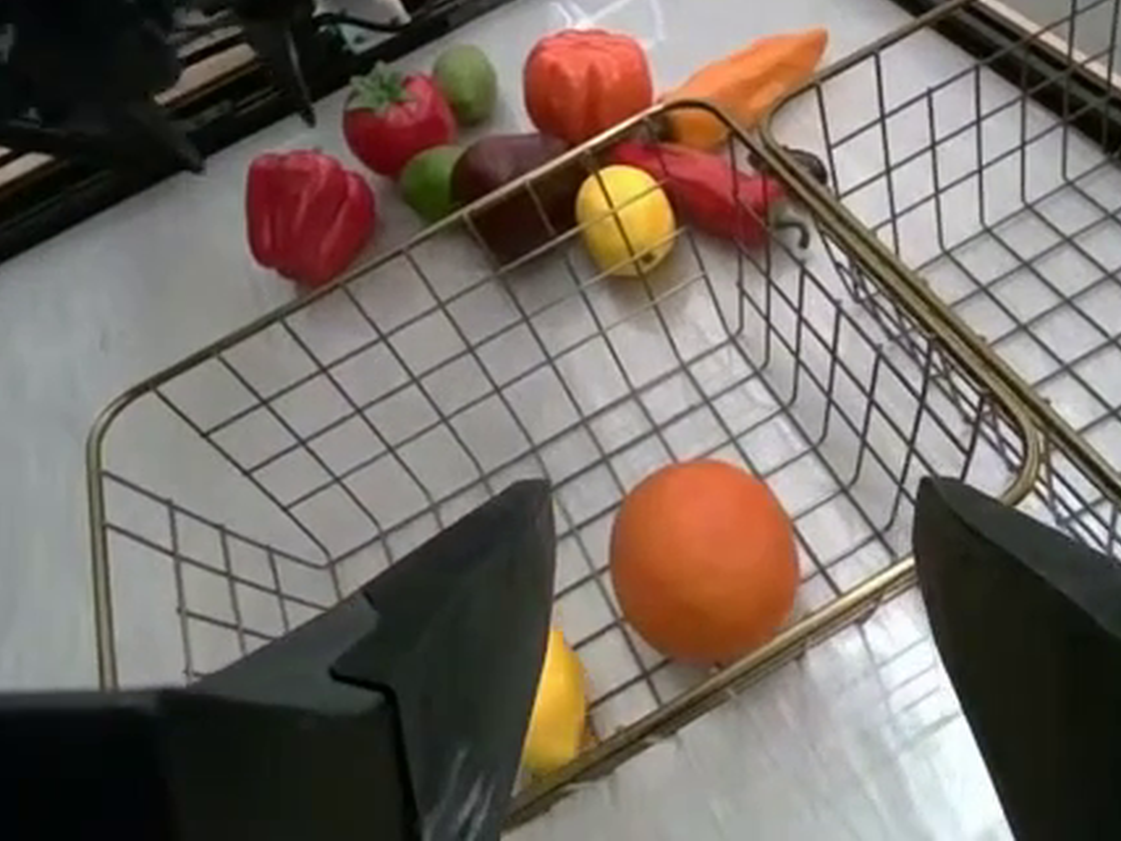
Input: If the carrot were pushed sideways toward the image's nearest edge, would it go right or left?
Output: Right
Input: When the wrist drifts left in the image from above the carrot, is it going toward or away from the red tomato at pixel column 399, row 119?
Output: Toward
